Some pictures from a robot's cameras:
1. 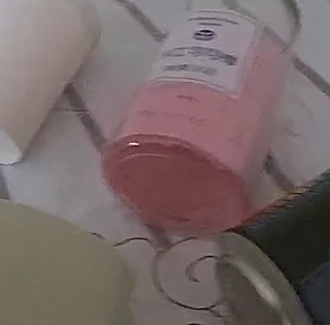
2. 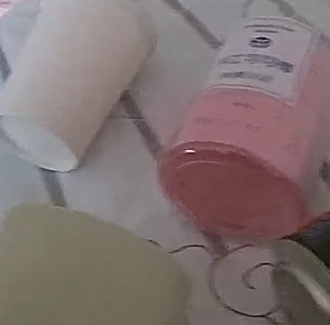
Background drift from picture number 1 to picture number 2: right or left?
right
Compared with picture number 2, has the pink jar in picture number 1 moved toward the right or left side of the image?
left
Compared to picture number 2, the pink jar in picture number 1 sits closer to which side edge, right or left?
left
